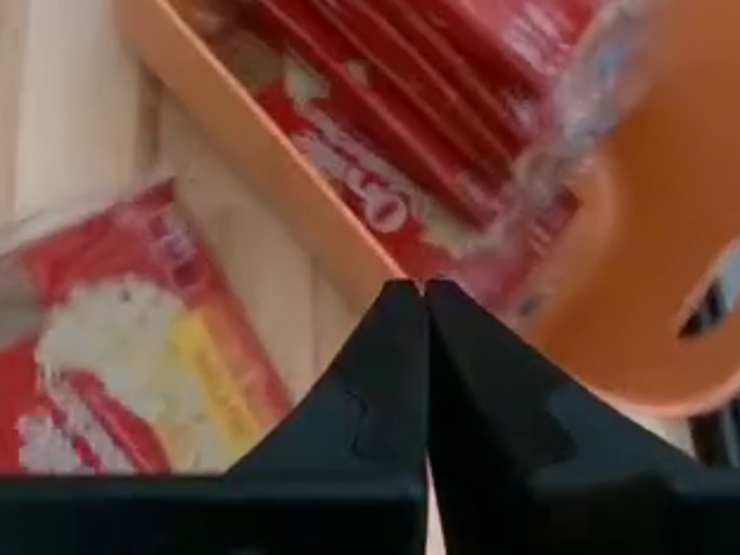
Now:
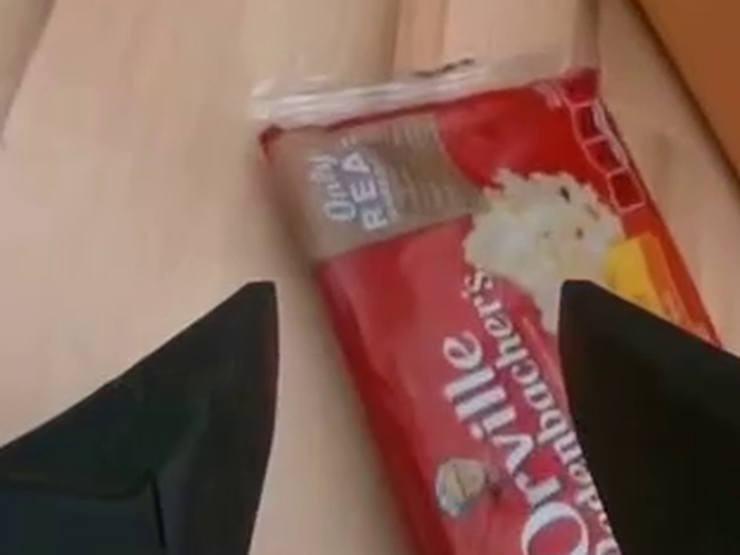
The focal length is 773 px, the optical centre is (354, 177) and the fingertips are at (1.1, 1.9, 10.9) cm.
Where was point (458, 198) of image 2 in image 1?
[29, 320]
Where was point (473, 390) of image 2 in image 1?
[47, 450]
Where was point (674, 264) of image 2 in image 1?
[235, 318]
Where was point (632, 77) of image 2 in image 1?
[192, 171]
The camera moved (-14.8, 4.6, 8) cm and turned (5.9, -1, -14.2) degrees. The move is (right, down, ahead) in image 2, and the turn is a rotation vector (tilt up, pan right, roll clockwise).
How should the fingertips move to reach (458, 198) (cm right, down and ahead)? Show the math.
Match in image 1: (29, 320)
Lens distortion: small
With the camera's turn undone = (29, 320) rotated by (-5.9, 1, 14.2) degrees = (3, 317)
Parallax in x = 3 − 458 = -455 px
Pixels from centre = 3 − 354 = -351 px
Depth = (focal length × move right − pixels from centre × move ahead) ÷ parallax = (773 × (-14.8) − (-351) × 8) ÷ (-455) = (-11440.4 − (-2808)) ÷ (-455) = -8632.4 ÷ (-455) = 19.0 cm
Right of the camera = (x − centre x) × depth ÷ focal length = (458 − 354) × 19.0 ÷ 773 = 2.6 cm
Down from the camera = (y − centre y) × depth ÷ focal length = (198 − 177) × 19.0 ÷ 773 = 0.5 cm
Offset = (right, down, depth) − fingertips = (2.6, 0.5, 19.0) − (1.1, 1.9, 10.9) = (1.5, -1.4, 8.1) cm
Would the fingertips close on that exact spot? no
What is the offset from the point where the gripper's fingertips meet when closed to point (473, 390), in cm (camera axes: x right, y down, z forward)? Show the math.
Match in image 1: (47, 450)
Lens distortion: small
With the camera's turn undone = (47, 450) rotated by (-5.9, 1, 14.2) degrees = (-18, 454)
Parallax in x = -18 − 473 = -491 px
Pixels from centre = -18 − 354 = -372 px
Depth = (focal length × move right − pixels from centre × move ahead) ÷ parallax = (773 × (-14.8) − (-372) × 8) ÷ (-491) = (-11440.4 − (-2976)) ÷ (-491) = -8464.4 ÷ (-491) = 17.2 cm
Right of the camera = (x − centre x) × depth ÷ focal length = (473 − 354) × 17.2 ÷ 773 = 2.6 cm
Down from the camera = (y − centre y) × depth ÷ focal length = (390 − 177) × 17.2 ÷ 773 = 4.7 cm
Offset = (right, down, depth) − fingertips = (2.6, 4.7, 17.2) − (1.1, 1.9, 10.9) = (1.5, 2.8, 6.3) cm
Would the fingertips close on that exact spot? no
